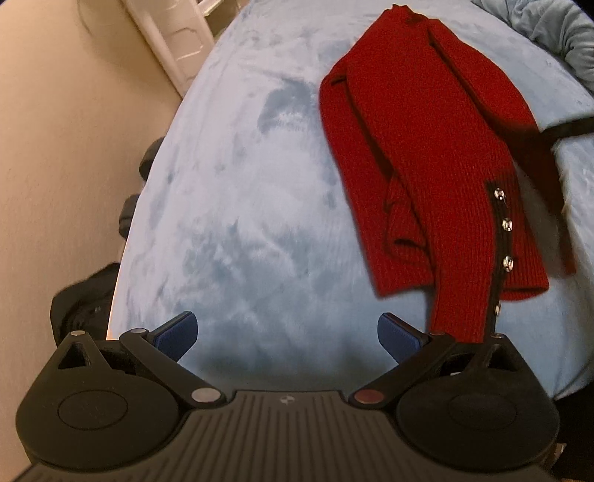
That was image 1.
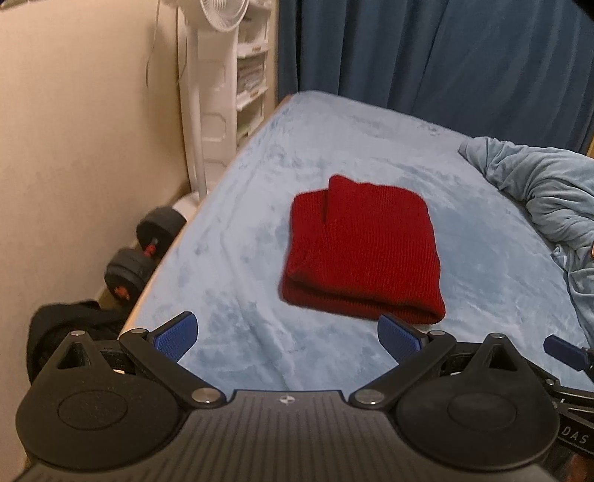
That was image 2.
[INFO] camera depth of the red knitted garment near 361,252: 405mm
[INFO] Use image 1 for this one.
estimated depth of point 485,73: 320mm
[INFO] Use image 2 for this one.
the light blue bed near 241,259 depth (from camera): 454mm
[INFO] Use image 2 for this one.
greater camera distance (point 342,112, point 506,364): Point 342,112
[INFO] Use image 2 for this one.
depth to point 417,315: 383mm
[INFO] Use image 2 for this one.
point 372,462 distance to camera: 39mm
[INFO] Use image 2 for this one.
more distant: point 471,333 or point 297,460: Point 471,333
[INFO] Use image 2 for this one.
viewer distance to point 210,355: 321mm
